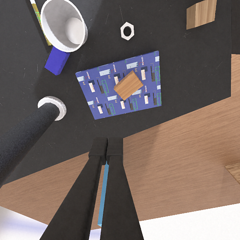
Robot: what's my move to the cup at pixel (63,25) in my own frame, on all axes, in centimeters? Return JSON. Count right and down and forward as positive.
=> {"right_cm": -13.9, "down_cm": -10.7, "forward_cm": 30.3}
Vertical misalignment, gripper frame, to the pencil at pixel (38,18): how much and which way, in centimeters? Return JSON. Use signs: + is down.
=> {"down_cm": -11.9}
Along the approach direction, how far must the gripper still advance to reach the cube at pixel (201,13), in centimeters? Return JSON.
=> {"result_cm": 27.8}
